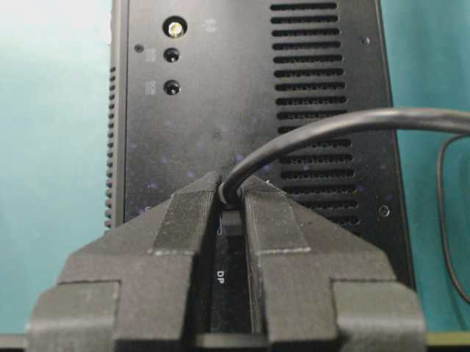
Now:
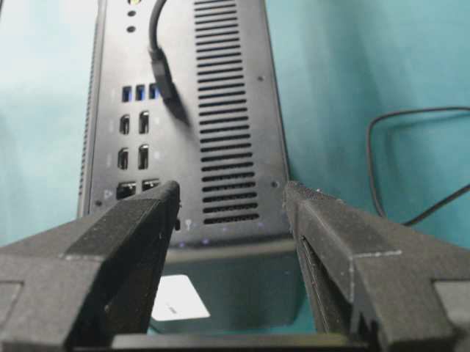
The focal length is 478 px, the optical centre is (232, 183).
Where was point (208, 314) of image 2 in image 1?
out of view
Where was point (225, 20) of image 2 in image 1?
[325, 87]
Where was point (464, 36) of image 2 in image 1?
out of view
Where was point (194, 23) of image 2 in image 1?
[275, 85]
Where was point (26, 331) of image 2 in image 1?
on the gripper
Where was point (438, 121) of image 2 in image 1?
out of view
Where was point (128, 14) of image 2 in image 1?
[165, 53]
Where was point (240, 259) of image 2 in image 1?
out of view
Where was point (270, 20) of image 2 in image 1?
out of view
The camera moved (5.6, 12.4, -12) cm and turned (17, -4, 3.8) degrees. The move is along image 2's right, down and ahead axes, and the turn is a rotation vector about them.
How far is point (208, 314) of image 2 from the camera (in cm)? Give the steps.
Same point in image 1: out of view, so can't triangulate
Estimated depth ≈ 34.2 cm
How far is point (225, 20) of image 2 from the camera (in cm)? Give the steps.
Same point in image 1: (325, 87)
Lens distortion: small
Corrected for the turn = (325, 87) rotated by (-17, 4, -3.8) degrees = (357, 223)
Disparity in y = 223 − 20 = 203 px
Pixels from centre = 223 − 183 = 40 px
Depth = (focal length × move down − pixels from centre × move ahead) / disparity = (478 × 12.4 − 40 × (-12)) / 203 = (5927.2 − (-480)) / 203 = 6407.2 / 203 = 31.6 cm
